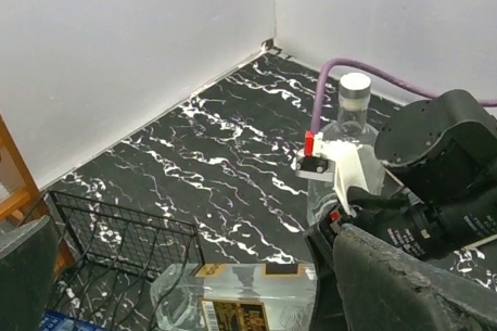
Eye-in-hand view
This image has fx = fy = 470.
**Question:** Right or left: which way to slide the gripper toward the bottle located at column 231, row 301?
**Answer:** right

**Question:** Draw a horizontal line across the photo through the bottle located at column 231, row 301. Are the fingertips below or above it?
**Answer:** above

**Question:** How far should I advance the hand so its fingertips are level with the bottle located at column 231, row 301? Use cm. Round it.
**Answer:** 12

